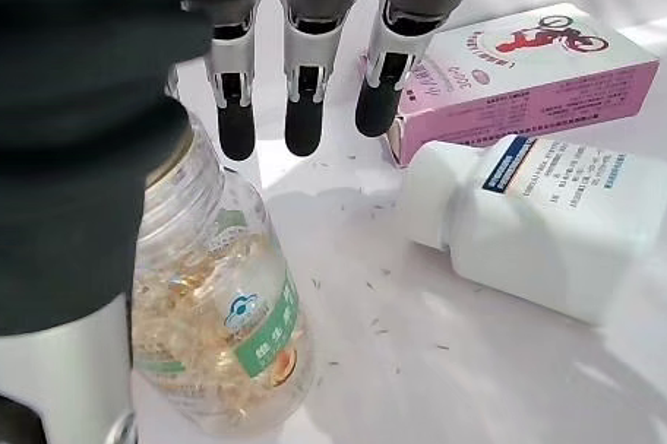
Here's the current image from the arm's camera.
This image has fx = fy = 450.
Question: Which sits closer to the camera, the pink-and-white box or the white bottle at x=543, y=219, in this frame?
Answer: white bottle

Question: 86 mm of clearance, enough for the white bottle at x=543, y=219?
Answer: Yep

